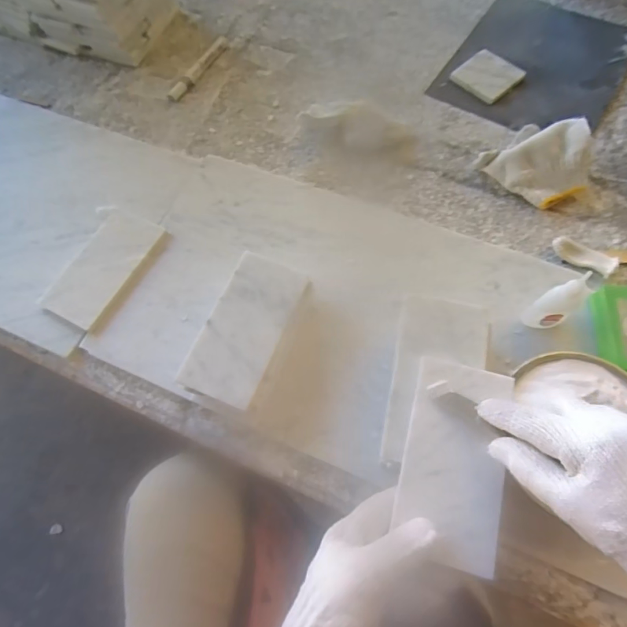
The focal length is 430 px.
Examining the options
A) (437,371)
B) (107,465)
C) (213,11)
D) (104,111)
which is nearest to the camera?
(437,371)

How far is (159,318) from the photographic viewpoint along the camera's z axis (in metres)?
0.503

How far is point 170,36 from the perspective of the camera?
2.306 feet

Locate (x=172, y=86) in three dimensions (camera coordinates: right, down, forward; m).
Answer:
(-0.210, -0.339, 0.648)

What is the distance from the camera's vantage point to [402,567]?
29.4cm

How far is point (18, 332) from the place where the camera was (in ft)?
1.681

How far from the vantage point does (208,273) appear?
0.516m

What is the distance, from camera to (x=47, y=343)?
506 mm

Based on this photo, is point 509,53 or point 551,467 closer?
point 551,467

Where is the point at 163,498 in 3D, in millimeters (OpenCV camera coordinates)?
(-162, 201, 472)

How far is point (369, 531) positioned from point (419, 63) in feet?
2.071

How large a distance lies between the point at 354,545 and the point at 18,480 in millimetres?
1346

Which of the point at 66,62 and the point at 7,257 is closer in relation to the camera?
the point at 7,257

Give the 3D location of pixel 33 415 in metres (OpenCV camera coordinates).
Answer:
(-0.870, 0.316, 1.351)

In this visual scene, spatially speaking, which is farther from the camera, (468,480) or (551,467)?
(468,480)

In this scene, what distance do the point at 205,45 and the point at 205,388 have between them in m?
0.581

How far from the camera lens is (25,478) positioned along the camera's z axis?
1.277 meters

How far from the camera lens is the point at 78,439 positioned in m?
1.331

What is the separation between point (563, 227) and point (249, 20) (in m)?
0.585

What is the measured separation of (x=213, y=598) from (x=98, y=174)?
0.529 metres

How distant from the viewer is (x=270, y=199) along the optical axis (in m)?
0.556

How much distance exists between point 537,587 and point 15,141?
0.817m

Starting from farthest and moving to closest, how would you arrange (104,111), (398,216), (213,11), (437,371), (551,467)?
1. (213,11)
2. (104,111)
3. (398,216)
4. (437,371)
5. (551,467)
